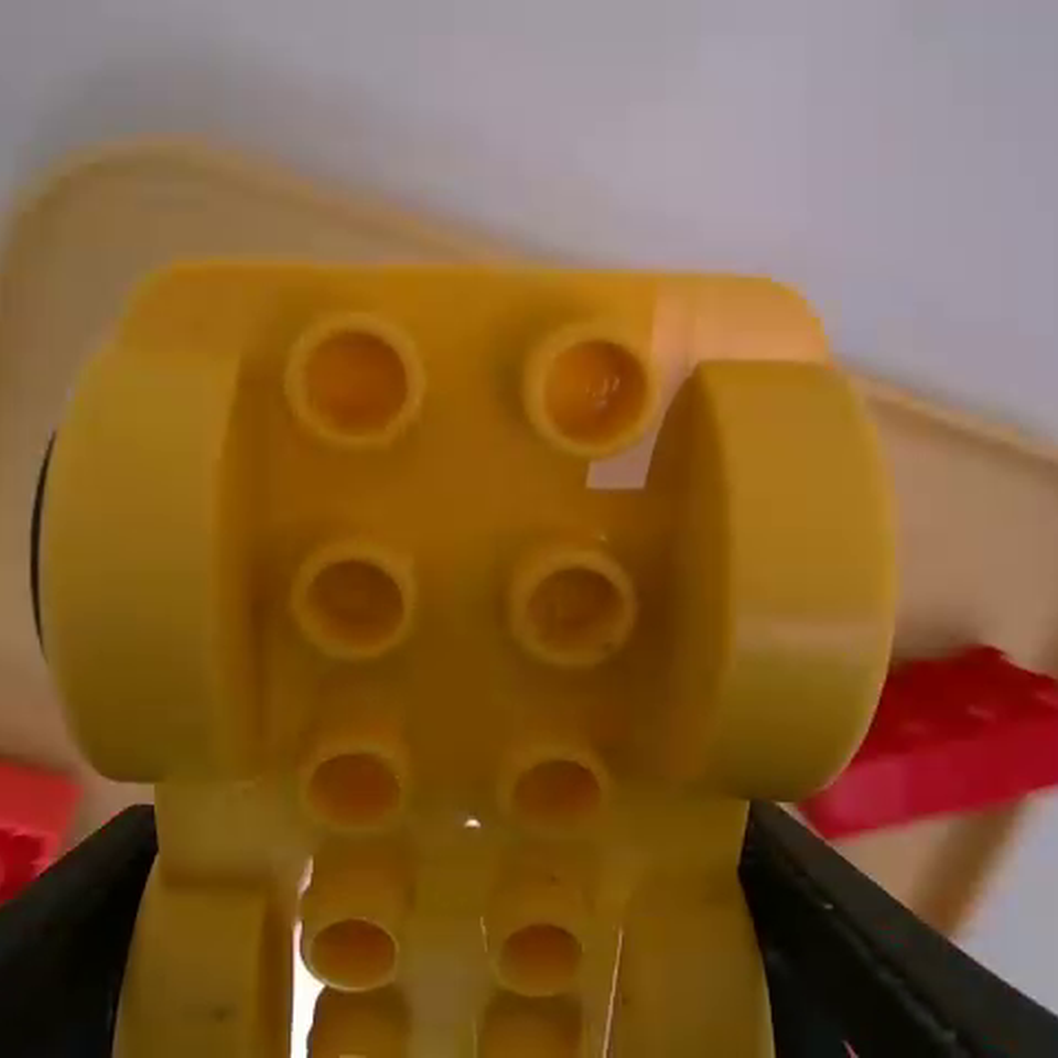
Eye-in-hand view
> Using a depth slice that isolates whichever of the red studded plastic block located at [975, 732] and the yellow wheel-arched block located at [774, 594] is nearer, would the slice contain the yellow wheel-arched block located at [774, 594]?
yes
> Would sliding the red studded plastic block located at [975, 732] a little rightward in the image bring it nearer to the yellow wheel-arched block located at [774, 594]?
no
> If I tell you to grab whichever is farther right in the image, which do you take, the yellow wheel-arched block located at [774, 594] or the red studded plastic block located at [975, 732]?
the red studded plastic block
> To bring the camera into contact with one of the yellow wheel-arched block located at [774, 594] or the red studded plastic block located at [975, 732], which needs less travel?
the yellow wheel-arched block
